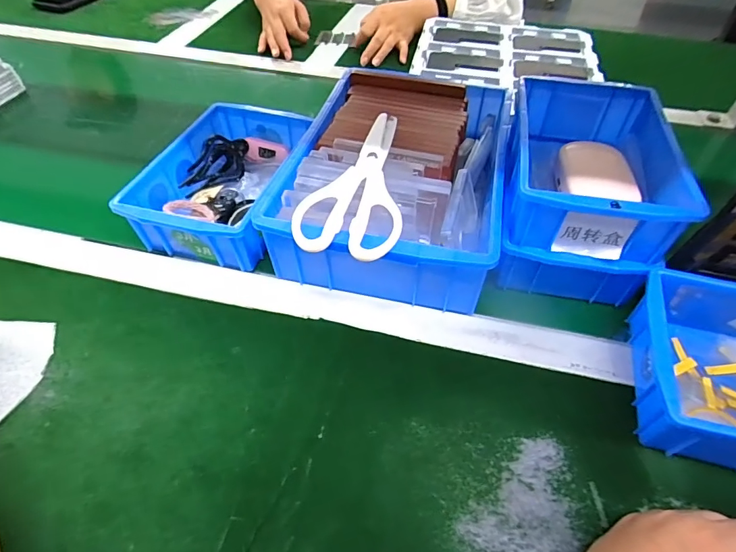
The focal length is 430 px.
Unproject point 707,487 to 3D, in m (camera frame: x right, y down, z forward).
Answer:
(0.236, 0.147, 0.282)

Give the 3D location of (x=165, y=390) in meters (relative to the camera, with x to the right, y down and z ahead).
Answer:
(-0.160, 0.091, 0.344)

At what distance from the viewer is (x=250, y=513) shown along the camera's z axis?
279mm

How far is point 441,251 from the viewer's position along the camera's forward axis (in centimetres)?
32.4

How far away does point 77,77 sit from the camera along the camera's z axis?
4.300ft

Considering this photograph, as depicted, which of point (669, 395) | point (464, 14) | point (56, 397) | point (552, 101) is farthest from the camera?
point (464, 14)

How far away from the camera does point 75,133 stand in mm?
1364

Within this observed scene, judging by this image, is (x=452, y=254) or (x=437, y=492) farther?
(x=452, y=254)

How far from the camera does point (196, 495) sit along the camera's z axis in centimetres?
29.0

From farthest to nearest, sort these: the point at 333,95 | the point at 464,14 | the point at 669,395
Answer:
the point at 464,14 → the point at 333,95 → the point at 669,395

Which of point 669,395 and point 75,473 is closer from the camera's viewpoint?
point 669,395

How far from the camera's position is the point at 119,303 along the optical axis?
0.40m

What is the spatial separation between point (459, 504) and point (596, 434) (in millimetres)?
120

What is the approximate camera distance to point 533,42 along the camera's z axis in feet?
2.25

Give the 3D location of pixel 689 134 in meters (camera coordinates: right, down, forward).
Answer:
(0.493, -0.217, 0.634)

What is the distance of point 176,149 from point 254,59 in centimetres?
34.9

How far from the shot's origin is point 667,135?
35.5cm

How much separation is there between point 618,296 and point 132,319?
1.423ft

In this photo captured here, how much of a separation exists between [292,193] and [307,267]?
66 millimetres

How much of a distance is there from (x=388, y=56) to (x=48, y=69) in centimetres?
112.0

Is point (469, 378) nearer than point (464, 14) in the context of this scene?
Yes

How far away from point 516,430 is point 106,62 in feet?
5.07

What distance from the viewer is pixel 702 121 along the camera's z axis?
1.858ft
